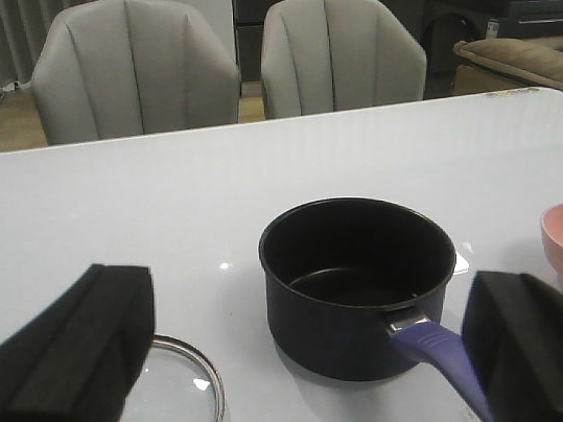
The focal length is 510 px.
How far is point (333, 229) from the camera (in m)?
0.527
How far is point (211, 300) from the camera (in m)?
0.516
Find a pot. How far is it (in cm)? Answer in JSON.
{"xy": [359, 270], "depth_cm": 54.2}
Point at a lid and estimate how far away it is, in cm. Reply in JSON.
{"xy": [171, 419], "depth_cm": 39.5}
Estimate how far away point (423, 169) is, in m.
0.788
